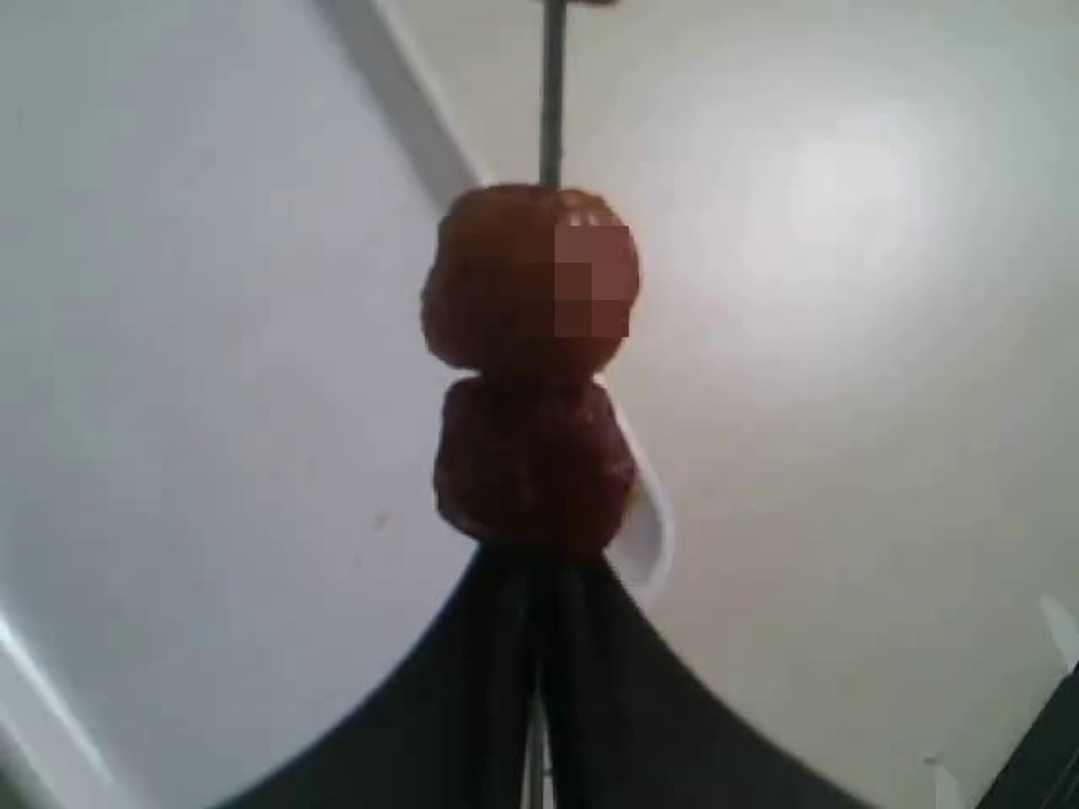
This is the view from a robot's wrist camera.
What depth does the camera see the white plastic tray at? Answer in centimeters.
21.8 cm
